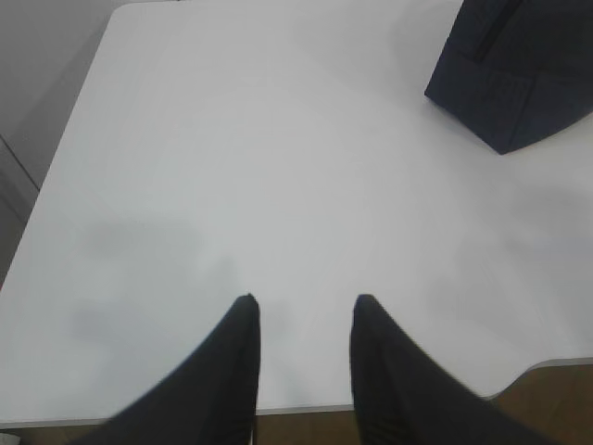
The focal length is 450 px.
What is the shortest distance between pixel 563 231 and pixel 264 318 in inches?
11.11

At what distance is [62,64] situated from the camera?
2.744 feet

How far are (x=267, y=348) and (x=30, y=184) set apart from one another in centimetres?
94.5

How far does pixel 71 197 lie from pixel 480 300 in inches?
15.89

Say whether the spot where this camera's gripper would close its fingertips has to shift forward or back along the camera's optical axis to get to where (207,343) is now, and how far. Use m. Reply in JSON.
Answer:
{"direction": "back", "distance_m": 0.028}

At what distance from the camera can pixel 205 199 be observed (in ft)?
1.513

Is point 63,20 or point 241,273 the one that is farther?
point 63,20

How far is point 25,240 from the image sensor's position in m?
0.440

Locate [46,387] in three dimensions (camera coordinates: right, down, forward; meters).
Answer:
(-0.191, 0.138, 0.353)

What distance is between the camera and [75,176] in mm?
489

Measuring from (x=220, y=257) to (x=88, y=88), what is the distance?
0.321m

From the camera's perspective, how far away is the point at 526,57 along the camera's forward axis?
0.413 m

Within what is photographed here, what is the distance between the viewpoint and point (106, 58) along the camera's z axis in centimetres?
62.1

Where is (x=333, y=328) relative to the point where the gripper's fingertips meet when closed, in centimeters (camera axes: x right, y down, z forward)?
(2.7, 6.3, 25.2)

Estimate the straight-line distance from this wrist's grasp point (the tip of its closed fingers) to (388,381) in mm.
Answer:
43

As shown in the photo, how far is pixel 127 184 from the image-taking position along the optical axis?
47.8 centimetres

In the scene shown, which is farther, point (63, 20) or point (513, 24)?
point (63, 20)

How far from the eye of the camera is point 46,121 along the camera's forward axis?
938mm

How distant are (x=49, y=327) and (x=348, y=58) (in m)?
0.456

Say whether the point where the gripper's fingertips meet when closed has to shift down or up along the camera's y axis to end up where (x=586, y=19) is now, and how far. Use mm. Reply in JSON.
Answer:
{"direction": "up", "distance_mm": 187}

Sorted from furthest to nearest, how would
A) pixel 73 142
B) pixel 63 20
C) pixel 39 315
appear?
pixel 63 20 → pixel 73 142 → pixel 39 315

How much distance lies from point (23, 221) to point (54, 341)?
943mm

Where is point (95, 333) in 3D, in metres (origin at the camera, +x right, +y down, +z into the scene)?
(-0.165, 0.103, 0.378)

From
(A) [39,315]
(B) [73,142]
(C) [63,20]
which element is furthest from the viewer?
(C) [63,20]

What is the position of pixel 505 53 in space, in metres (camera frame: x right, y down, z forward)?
(0.191, -0.141, 0.421)

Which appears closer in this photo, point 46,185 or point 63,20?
point 46,185

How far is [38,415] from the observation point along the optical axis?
1.114 ft
